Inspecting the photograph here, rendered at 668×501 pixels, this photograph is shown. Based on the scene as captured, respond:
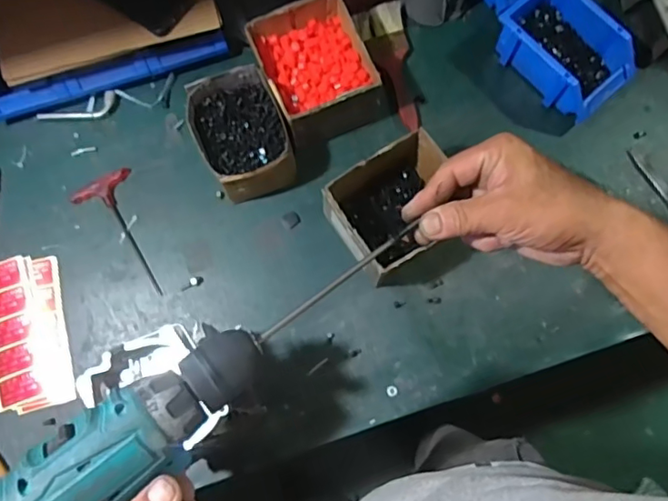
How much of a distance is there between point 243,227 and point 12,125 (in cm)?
36.7

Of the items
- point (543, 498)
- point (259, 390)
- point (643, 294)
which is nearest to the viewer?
point (543, 498)

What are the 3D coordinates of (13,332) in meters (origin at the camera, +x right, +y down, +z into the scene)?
(-0.425, 0.109, 0.734)

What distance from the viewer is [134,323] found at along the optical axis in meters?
0.735

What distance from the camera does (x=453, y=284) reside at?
0.737 m

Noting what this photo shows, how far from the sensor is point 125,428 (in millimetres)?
310

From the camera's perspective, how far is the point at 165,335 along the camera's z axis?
0.523m

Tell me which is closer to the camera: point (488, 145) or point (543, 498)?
point (543, 498)

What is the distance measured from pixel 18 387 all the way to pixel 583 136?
84.4 centimetres

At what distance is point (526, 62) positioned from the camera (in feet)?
2.551

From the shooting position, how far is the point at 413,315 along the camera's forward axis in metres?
0.726

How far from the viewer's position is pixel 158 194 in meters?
0.776

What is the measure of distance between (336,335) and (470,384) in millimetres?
186

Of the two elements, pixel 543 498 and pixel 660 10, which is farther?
pixel 660 10

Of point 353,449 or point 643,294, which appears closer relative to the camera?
point 643,294

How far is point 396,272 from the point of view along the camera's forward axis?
28.77 inches

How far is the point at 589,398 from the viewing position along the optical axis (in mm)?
1323

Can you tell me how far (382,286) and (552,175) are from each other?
382 millimetres

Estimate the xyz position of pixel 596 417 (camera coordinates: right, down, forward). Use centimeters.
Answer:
(64.4, 41.0, 132.3)

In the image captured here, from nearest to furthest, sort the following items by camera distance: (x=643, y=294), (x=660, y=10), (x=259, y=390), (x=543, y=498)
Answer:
(x=543, y=498) → (x=643, y=294) → (x=259, y=390) → (x=660, y=10)

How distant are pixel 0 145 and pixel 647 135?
93.2 cm

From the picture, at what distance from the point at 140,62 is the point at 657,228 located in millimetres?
689

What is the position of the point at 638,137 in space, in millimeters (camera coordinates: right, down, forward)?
(444, -164, 789)
